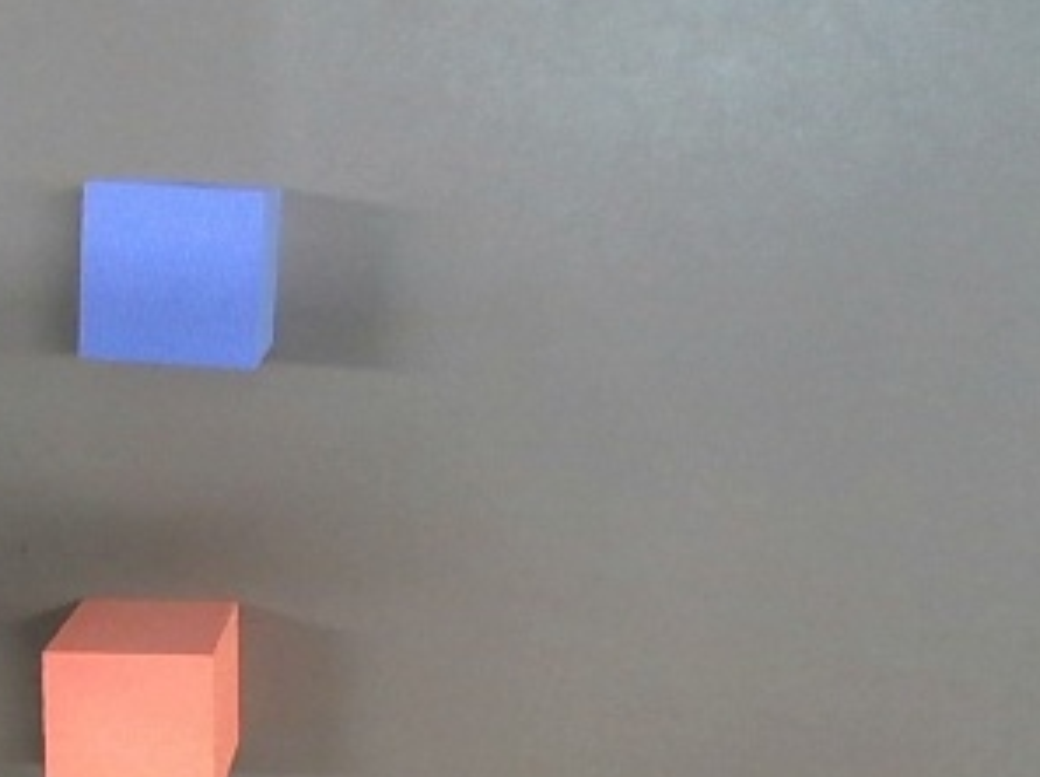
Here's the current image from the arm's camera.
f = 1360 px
Query: If the image were mirrored left to right before planning, on which side, left or right, would the blue block at (180, 260) appear? Format: JSON
Result: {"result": "right"}
Query: Suppose a toy car drives from the orange block at (141, 673) straight to the photo's left side. Does it have to cross the middle of the photo? Format: JSON
Result: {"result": "no"}
Query: Would the blue block at (180, 260) mostly fit inside a crop of the image's left half? Format: JSON
Result: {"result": "yes"}
Query: With a gradient filter shading the upper part of the frame, which of the blue block at (180, 260) or the orange block at (141, 673) receives heavier shading? Format: JSON
Result: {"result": "the blue block"}
